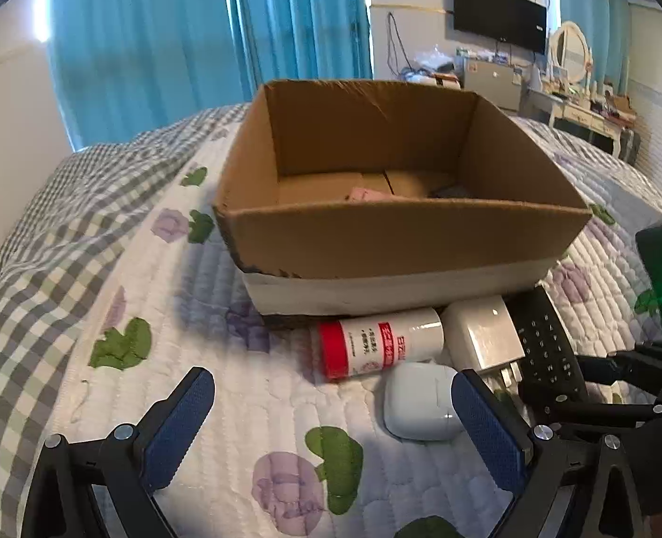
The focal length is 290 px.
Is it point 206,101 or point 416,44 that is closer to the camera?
point 206,101

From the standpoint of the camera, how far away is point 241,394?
15.3 cm

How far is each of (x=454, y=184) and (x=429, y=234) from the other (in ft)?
0.662

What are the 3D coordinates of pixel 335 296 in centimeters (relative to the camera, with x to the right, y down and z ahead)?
(0.3, 1.5, 15.5)

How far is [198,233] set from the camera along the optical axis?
8.93 inches

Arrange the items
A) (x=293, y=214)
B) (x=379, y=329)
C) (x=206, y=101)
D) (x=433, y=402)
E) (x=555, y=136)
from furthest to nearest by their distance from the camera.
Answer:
(x=206, y=101), (x=555, y=136), (x=379, y=329), (x=433, y=402), (x=293, y=214)

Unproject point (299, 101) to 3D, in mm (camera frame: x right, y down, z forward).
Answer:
(-28, -153, 232)

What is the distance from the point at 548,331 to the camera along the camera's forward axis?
0.163 meters

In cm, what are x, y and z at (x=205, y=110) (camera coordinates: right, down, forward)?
(-26.9, -34.7, 52.1)

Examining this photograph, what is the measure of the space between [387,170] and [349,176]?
44 mm

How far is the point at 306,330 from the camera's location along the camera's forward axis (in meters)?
0.197

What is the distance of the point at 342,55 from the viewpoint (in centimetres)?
167.2

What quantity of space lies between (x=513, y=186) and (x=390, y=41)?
1990 millimetres

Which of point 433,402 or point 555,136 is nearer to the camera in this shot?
point 433,402

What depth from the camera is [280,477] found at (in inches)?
4.63

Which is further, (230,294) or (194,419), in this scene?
(230,294)

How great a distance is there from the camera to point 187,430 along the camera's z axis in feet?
0.252

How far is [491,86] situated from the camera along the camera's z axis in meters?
1.296

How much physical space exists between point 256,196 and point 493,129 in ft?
0.728

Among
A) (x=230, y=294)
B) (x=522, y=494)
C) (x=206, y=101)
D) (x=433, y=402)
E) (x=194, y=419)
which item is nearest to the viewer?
(x=522, y=494)

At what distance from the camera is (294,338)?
0.627 feet

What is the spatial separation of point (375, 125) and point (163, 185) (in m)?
0.231

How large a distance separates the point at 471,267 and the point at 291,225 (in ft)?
0.335
